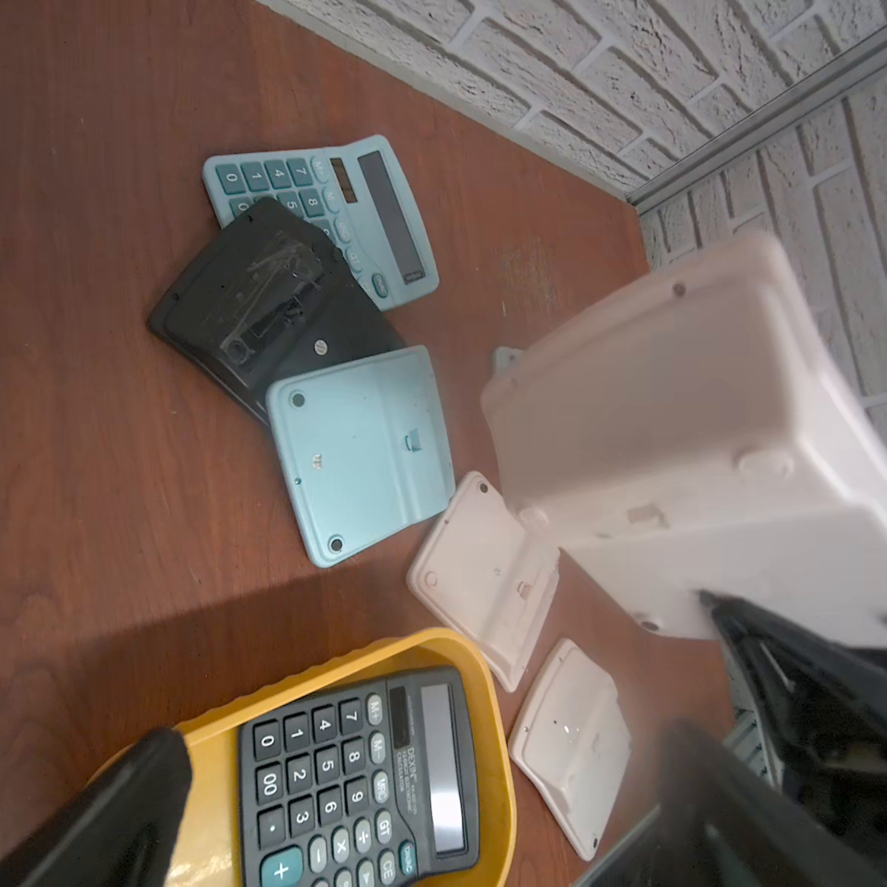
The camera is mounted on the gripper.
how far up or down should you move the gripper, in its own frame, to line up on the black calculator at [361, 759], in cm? down by 20.5 cm
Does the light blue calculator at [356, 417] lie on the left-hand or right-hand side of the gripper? left
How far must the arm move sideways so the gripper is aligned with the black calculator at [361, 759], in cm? left by 4.0 cm
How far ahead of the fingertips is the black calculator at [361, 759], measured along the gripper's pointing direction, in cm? about 13.2 cm
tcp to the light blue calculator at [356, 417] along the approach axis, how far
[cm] about 25.1 cm
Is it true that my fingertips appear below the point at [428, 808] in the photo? no
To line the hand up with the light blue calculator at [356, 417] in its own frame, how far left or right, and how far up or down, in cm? left by 4.8 cm and down by 4.2 cm
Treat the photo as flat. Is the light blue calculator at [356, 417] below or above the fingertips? above
